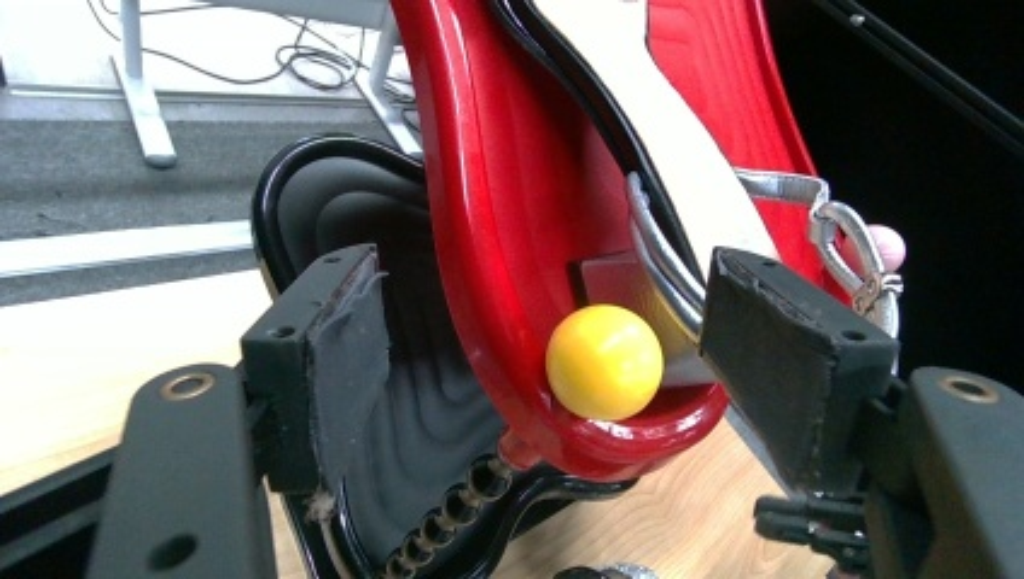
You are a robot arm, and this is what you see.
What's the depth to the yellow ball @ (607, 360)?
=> 13.1 cm
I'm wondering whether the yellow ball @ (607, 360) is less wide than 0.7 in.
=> no
